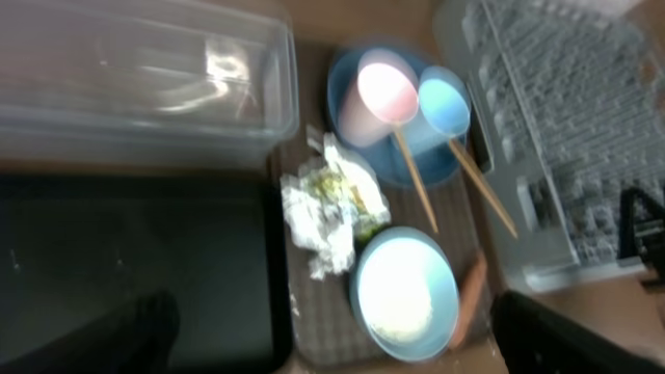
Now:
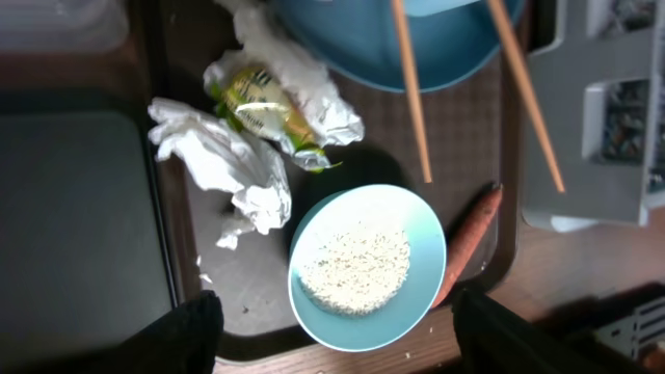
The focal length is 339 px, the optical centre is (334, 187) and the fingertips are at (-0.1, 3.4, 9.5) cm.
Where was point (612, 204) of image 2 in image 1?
[555, 253]
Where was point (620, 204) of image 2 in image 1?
[558, 251]
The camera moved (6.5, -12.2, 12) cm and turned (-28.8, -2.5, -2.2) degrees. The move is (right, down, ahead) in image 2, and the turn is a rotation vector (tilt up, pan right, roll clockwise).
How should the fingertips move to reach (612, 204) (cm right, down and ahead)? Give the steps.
In image 1: (555, 253)
Lens distortion: small
Corrected for the turn = (555, 253) rotated by (28.8, 2.5, 2.2) degrees = (583, 87)
Parallax in y = 87 - 204 = -117 px
Pixels from centre = 87 - 187 = -100 px
Depth = (focal length * move down - pixels from centre * move ahead) / parallax = (339 * (-12.2) - (-100) * 12) / (-117) = (-4135.8 - (-1200)) / (-117) = -2935.8 / (-117) = 25.1 cm
Right of the camera: about 20.9 cm
Down from the camera: about 1.2 cm
From the fingertips = (right, down, depth) - fingertips = (20.9, 1.2, 25.1) - (-0.1, 3.4, 9.5) = (21.0, -2.2, 15.6) cm
Is that point where the fingertips would close? no
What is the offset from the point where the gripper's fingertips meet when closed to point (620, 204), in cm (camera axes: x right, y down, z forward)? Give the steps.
In image 1: (558, 251)
Lens distortion: small
Corrected for the turn = (558, 251) rotated by (28.8, 2.5, 2.2) degrees = (587, 85)
Parallax in y = 85 - 204 = -119 px
Pixels from centre = 85 - 187 = -102 px
Depth = (focal length * move down - pixels from centre * move ahead) / parallax = (339 * (-12.2) - (-102) * 12) / (-119) = (-4135.8 - (-1224)) / (-119) = -2911.8 / (-119) = 24.5 cm
Right of the camera: about 21.0 cm
Down from the camera: about 1.2 cm
From the fingertips = (right, down, depth) - fingertips = (21.0, 1.2, 24.5) - (-0.1, 3.4, 9.5) = (21.1, -2.2, 15.0) cm
Is that point where the fingertips would close? no
